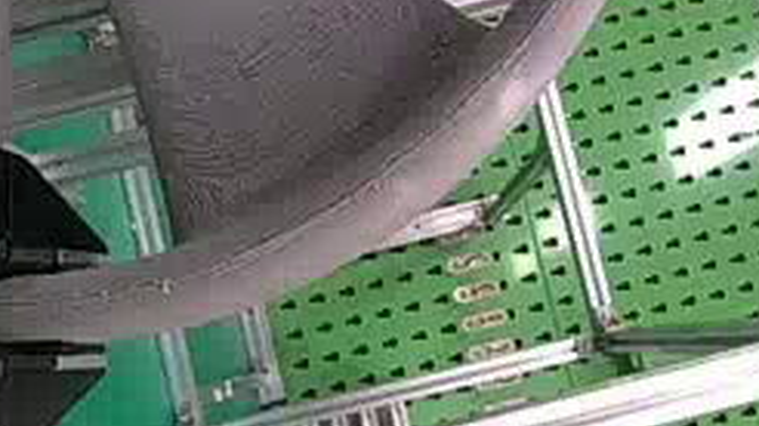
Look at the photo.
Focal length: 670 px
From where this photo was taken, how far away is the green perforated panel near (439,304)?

roughly 43.7 inches

